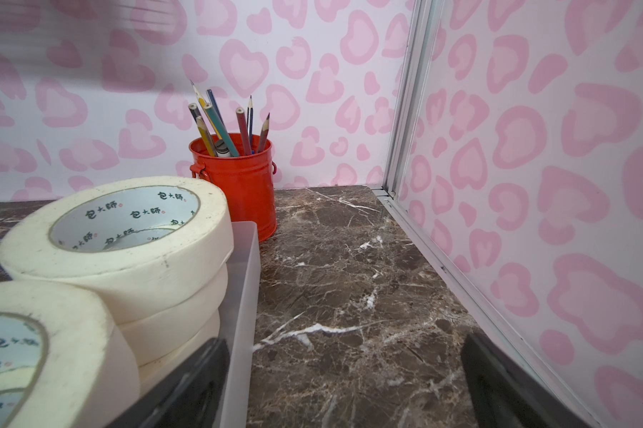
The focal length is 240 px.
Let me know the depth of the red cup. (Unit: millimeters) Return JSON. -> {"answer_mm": 274}
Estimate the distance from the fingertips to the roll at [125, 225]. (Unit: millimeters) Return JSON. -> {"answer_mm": 211}
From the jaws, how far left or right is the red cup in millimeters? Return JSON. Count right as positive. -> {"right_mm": -114}
